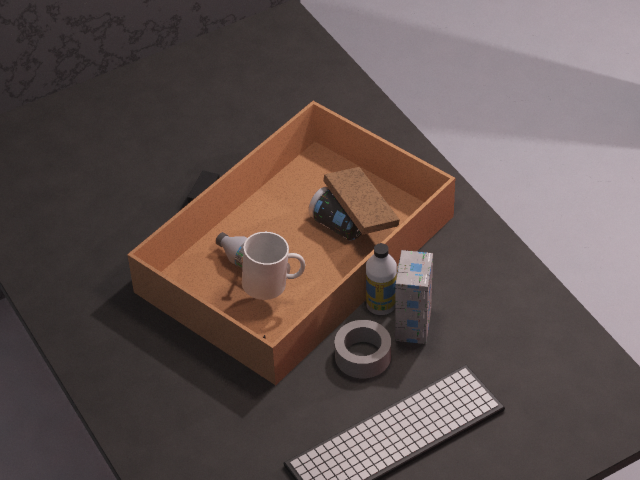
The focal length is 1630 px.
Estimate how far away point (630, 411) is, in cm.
321.2
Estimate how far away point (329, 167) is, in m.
3.698
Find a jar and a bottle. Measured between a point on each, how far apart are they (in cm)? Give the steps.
Jar: pixel (332, 214), depth ≈ 350.5 cm
Bottle: pixel (381, 281), depth ≈ 332.1 cm
Offset in the image plane ≈ 17.1 cm
Depth offset = 350.5 - 332.1 = 18.4 cm
Straight-line distance = √(offset in the image plane² + depth offset²) = √(17.1² + 18.4²) = 25.1 cm
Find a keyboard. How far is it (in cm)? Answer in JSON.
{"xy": [400, 431], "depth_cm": 317.4}
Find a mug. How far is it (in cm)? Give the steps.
Position in the image: (267, 265)
Edges: (243, 287), (287, 243)
Apparent span = √((287 - 243)² + (287 - 243)²) = 62 px
Real span ≈ 13.1 cm
Distance from the camera = focal length · real span / apparent span = 1630 · 13.1 / 62 = 344.4 cm
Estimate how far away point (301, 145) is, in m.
3.716
